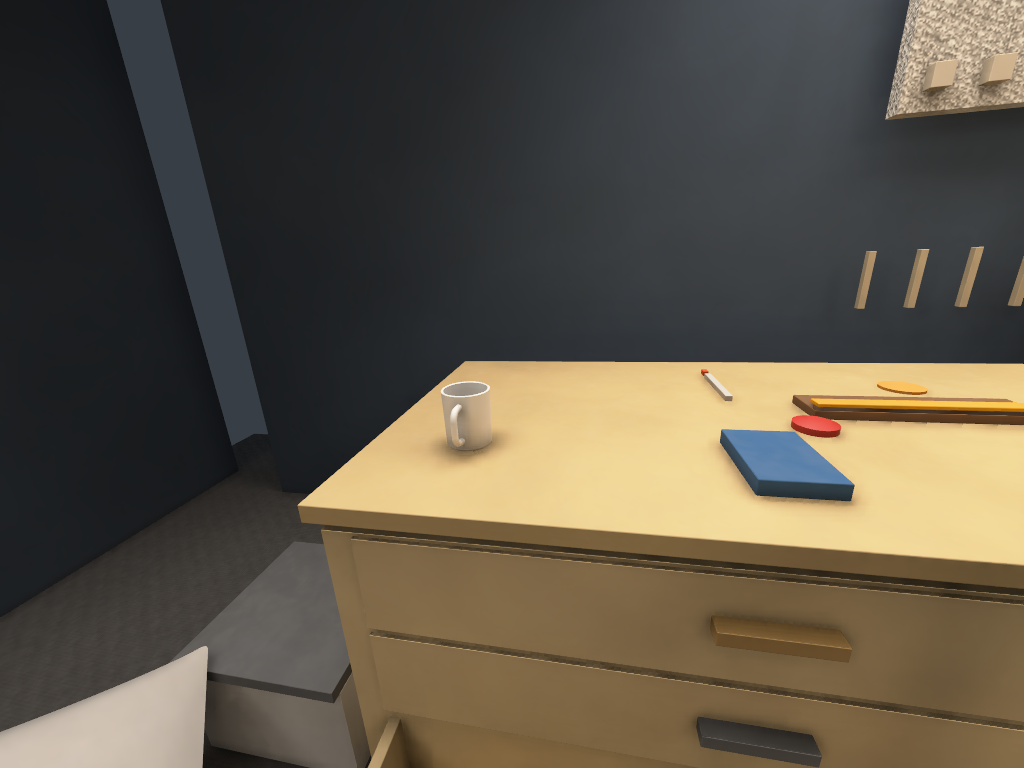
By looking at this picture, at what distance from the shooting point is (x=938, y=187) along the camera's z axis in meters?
1.27

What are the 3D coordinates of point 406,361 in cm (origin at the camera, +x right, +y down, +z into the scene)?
(-47.4, -10.1, 180.0)

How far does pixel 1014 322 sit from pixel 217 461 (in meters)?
3.55

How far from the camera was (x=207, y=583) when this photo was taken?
61.60 inches

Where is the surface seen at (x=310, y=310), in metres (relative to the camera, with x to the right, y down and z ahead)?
(-0.911, -0.332, 1.811)

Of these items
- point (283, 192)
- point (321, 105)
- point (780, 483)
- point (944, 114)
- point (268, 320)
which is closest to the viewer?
point (780, 483)

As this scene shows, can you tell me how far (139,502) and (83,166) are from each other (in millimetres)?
1482

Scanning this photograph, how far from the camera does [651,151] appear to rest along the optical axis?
54.44 inches

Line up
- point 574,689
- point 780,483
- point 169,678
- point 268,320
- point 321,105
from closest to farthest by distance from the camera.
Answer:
point 780,483, point 574,689, point 169,678, point 321,105, point 268,320

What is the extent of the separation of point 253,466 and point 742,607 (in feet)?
9.00

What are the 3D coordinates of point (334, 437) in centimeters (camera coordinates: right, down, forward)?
(-88.7, 26.7, 200.2)

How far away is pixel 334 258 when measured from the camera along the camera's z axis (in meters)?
1.72

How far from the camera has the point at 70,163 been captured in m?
1.62

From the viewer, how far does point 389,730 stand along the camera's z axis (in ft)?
2.16

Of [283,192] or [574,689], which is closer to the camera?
[574,689]

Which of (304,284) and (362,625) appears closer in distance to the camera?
(362,625)

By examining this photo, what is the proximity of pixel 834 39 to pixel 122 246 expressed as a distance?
2827 mm

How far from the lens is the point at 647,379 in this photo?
102.2 cm

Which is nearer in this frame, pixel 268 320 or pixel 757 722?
pixel 757 722

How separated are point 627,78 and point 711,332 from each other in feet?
3.02

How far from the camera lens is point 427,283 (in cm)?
167.3

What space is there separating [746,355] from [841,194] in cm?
58.8

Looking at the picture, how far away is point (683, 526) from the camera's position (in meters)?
0.47
